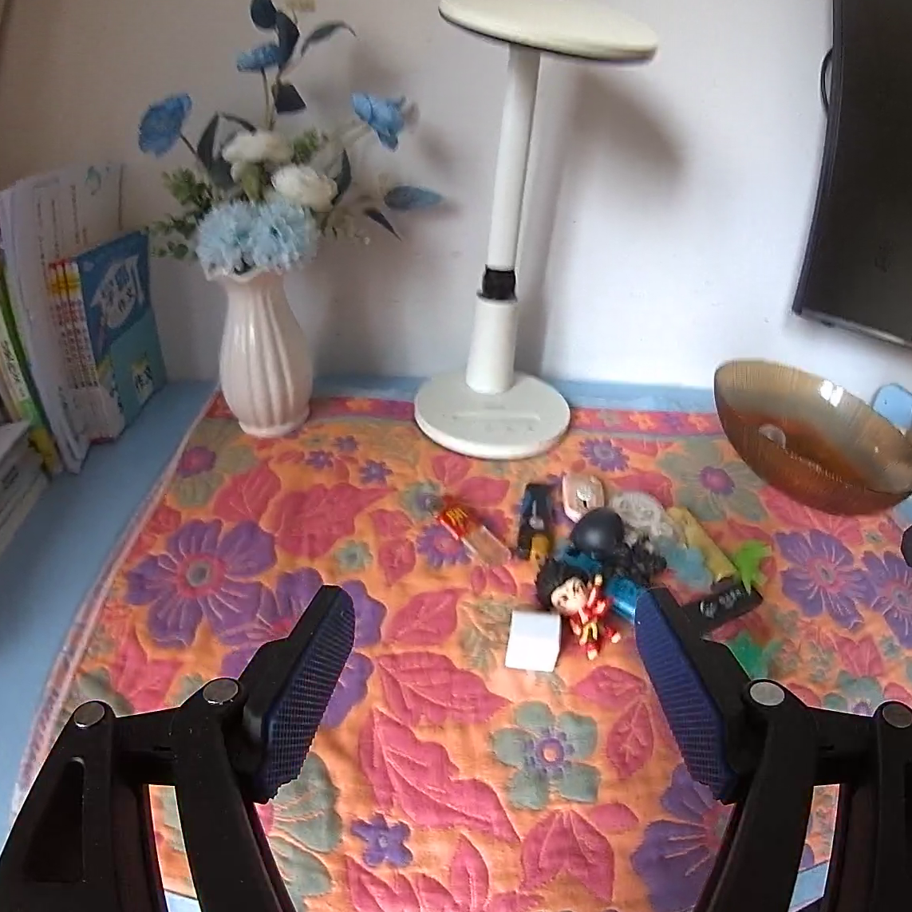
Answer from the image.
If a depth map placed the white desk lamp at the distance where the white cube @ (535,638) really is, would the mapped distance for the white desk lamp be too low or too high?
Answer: too low
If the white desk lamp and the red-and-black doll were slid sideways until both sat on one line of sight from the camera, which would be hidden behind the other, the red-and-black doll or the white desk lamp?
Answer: the white desk lamp
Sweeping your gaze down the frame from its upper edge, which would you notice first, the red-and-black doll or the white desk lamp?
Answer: the white desk lamp
